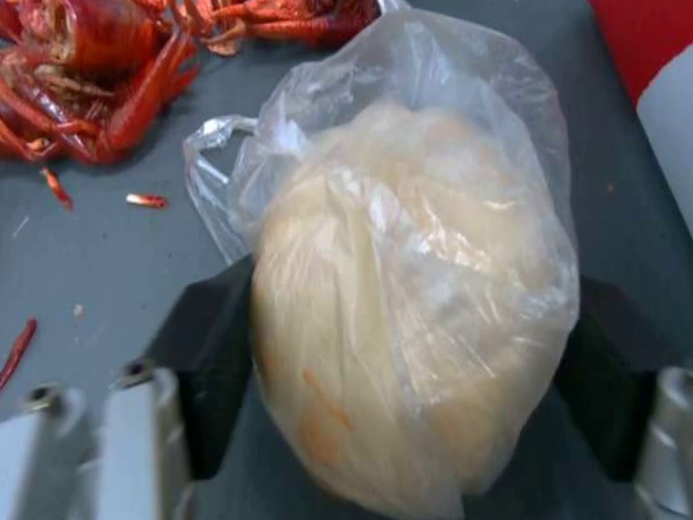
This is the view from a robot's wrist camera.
Q: The point at 475,303 and the point at 244,150: which one is nearer to the camera?
A: The point at 475,303.
Q: Quick one: depth of the point at 24,121?
A: Approximately 0.151m.
Q: So how far away from us is the point at 389,270 in this picture?
A: Approximately 0.087m.
Q: the depth at the point at 679,49?
A: Approximately 0.117m.
Q: What's the range from the camera to the point at 79,150?
A: Approximately 0.157m.
Q: Based on this photo, what's the distance between the point at 475,303 and the point at 603,218?
A: Approximately 0.090m.
Q: Range to the point at 603,218?
A: Approximately 0.141m.
Q: Quick check: how far is the point at 389,270 from the point at 24,121?
A: Approximately 0.148m.
